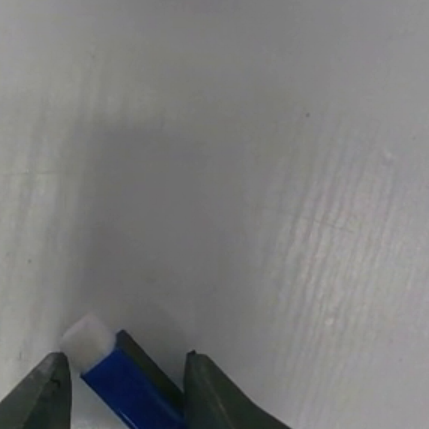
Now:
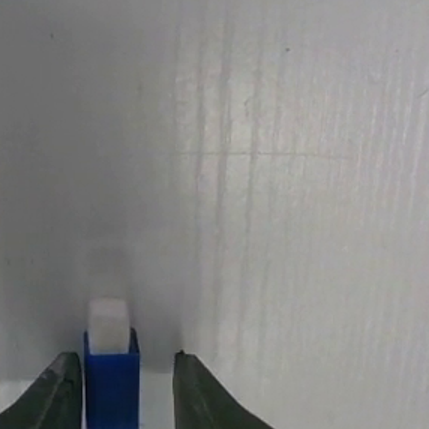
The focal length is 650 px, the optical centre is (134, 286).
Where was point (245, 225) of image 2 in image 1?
[238, 273]
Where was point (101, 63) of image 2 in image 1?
[133, 90]
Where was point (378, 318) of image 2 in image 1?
[356, 402]
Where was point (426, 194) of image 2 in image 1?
[424, 285]
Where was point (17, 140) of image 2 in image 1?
[43, 142]
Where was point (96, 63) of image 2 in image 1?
[129, 89]
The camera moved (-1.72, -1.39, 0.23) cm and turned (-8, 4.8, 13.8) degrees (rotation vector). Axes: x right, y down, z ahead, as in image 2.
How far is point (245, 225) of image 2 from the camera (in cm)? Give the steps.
In image 1: (238, 273)
Lens distortion: small
With the camera's turn undone = (238, 273) rotated by (8, -4.8, -13.8) degrees = (167, 165)
Parallax in x = 167 - 245 = -78 px
Pixels from centre = 167 - 134 = 33 px
Depth = (focal length · move right - pixels from centre · move ahead) / parallax = (650 · (-1.72) - 33 · 0.23) / (-78) = (-1118 - 7.59) / (-78) = -1125.59 / (-78) = 14.4 cm
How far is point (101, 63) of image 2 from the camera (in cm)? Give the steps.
In image 1: (133, 90)
Lens distortion: small
With the camera's turn undone = (133, 90) rotated by (8, -4.8, -13.8) degrees = (16, -2)
Parallax in x = 16 - 101 = -85 px
Pixels from centre = 16 - 134 = -118 px
Depth = (focal length · move right - pixels from centre · move ahead) / parallax = (650 · (-1.72) - (-118) · 0.23) / (-85) = (-1118 - (-27.14)) / (-85) = -1090.86 / (-85) = 12.8 cm
